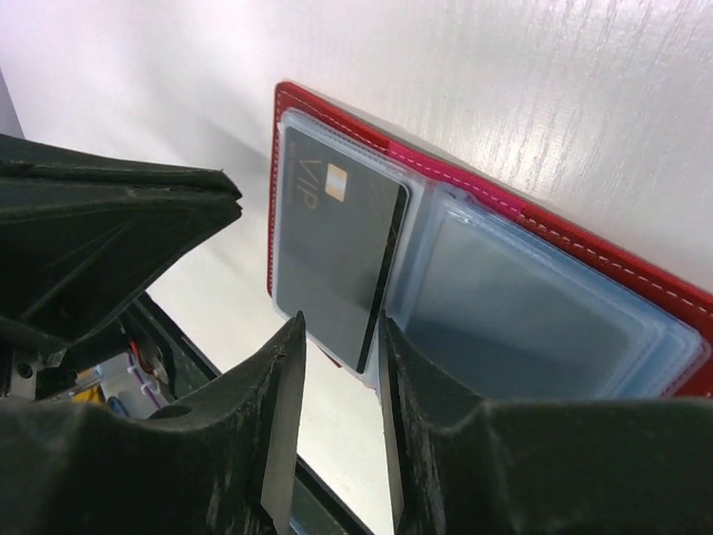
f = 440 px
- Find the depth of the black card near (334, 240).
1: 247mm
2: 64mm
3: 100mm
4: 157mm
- 4: 157mm
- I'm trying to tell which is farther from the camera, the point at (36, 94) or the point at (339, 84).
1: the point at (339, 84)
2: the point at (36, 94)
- 2: the point at (36, 94)
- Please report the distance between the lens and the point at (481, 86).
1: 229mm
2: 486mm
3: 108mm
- 3: 108mm
